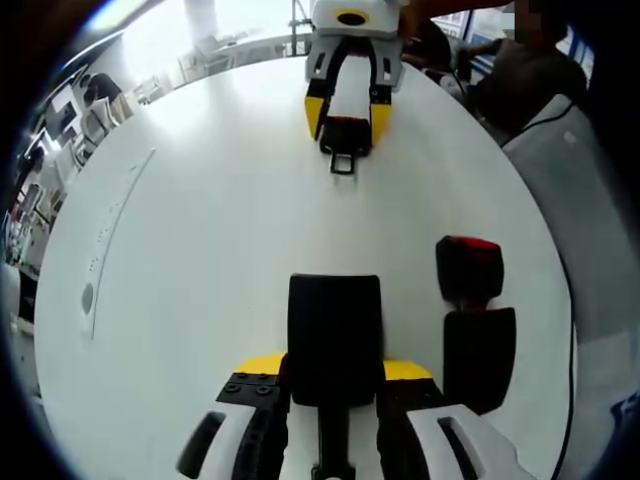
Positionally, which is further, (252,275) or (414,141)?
(414,141)

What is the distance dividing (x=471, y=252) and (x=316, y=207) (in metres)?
0.119

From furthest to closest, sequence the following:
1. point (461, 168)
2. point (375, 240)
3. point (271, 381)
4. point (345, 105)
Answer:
point (345, 105), point (461, 168), point (375, 240), point (271, 381)

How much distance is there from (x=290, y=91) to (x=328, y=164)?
20.8cm

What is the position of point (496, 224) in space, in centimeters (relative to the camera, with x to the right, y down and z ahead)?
(17.5, -1.9, 15.9)

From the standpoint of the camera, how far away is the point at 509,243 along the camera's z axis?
0.149 metres

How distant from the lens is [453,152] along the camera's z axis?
209 millimetres

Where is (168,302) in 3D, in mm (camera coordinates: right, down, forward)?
(-121, 47, 133)

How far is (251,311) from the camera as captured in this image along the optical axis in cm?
13.1

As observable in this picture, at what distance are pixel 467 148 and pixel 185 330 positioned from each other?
0.362 m

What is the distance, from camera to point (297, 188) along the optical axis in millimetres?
179

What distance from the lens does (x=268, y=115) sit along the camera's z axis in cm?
24.8

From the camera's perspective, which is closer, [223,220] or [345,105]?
[223,220]

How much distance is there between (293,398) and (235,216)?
0.460 feet

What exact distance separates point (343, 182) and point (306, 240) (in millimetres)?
64

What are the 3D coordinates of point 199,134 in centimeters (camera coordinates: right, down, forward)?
(-17.0, -15.1, 24.1)

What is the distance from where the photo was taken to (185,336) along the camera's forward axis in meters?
0.122

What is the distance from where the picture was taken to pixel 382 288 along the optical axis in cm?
13.6

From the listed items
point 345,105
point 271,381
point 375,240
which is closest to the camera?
point 271,381

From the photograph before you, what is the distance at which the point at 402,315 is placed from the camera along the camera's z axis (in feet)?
0.414

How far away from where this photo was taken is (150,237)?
0.163 metres

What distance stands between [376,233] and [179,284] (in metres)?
0.159

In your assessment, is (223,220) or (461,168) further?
(461,168)
